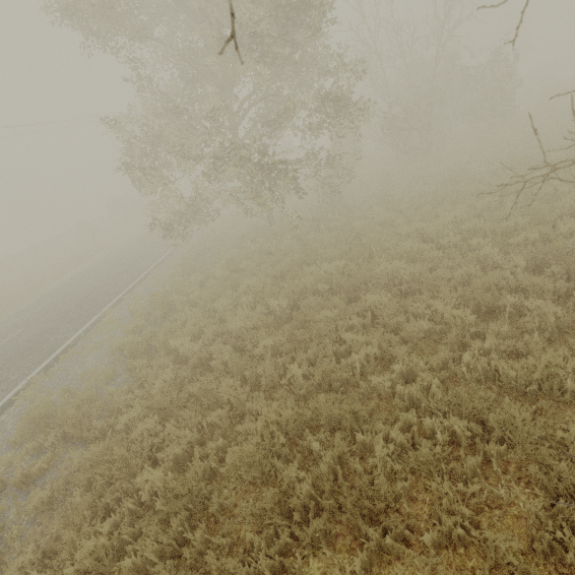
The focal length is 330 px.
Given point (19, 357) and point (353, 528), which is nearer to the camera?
point (353, 528)

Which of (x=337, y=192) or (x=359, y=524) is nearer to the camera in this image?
(x=359, y=524)

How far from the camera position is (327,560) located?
3581 mm

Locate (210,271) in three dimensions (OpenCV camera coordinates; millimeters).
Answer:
(-2912, -615, 12383)

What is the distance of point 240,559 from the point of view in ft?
11.7

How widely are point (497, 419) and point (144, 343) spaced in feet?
26.5

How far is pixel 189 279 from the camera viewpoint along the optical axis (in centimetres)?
1138

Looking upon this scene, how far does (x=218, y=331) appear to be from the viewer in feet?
27.8

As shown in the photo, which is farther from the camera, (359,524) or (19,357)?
(19,357)

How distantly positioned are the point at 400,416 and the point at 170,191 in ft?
35.1

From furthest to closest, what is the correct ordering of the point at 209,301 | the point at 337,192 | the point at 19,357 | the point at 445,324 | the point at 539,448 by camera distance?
the point at 337,192
the point at 19,357
the point at 209,301
the point at 445,324
the point at 539,448

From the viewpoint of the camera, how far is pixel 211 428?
5664 mm

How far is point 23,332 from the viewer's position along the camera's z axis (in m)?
12.6

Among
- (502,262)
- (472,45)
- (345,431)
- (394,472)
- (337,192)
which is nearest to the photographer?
(394,472)

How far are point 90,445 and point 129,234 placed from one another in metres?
28.5

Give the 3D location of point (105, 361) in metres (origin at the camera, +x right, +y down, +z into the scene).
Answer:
(-4.96, 1.99, 8.96)

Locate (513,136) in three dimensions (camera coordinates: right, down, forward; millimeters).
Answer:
(11729, -7839, 16499)

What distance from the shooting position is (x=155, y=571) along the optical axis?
12.7ft

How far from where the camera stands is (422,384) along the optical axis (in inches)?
192

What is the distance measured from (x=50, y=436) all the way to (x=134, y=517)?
2.74m

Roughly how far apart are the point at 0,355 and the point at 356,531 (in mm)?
12860
